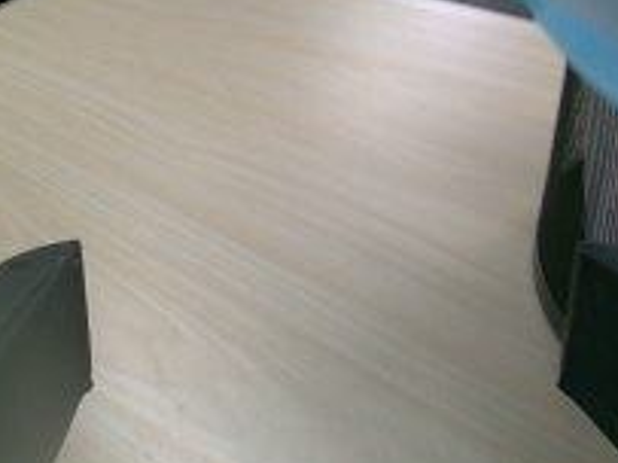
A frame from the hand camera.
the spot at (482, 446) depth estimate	0.26m
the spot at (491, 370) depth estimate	0.28m
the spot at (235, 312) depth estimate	0.30m
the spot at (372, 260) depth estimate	0.32m
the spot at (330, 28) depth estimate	0.49m
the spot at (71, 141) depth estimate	0.41m
